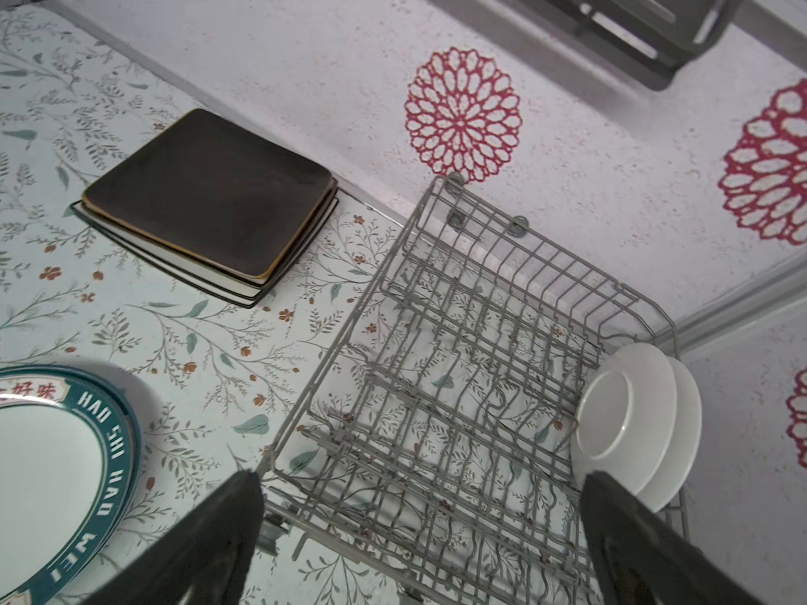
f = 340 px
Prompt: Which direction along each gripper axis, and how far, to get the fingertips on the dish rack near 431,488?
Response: 1.2 centimetres right, 25.0 centimetres down and 17.9 centimetres forward.

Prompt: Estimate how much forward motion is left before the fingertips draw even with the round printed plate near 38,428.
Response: 14.9 centimetres.

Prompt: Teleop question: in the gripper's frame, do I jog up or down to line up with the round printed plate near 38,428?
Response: Down.

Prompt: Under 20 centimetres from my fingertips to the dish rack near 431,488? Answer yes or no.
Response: No.

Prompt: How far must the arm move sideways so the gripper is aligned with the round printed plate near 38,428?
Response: 31.8 centimetres left.

